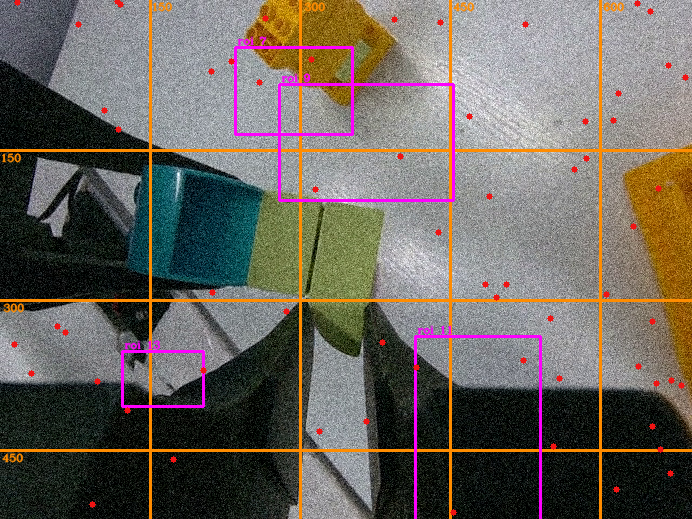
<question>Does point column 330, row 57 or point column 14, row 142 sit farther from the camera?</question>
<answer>point column 330, row 57</answer>
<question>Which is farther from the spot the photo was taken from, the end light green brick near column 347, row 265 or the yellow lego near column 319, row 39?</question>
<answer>yellow lego</answer>
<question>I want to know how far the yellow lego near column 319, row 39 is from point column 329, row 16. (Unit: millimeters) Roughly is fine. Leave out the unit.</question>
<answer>15</answer>
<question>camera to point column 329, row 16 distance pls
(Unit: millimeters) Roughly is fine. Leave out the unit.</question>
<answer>262</answer>
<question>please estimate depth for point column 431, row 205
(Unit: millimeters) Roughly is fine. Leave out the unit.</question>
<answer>315</answer>
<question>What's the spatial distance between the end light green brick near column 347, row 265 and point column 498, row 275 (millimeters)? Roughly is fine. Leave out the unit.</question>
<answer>191</answer>
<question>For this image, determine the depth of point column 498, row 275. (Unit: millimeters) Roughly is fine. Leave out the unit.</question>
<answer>294</answer>
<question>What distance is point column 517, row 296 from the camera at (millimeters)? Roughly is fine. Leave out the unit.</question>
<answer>289</answer>
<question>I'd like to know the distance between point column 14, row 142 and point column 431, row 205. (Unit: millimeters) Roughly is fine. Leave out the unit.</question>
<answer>247</answer>
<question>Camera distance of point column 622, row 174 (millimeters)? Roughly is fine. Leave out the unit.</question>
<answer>256</answer>
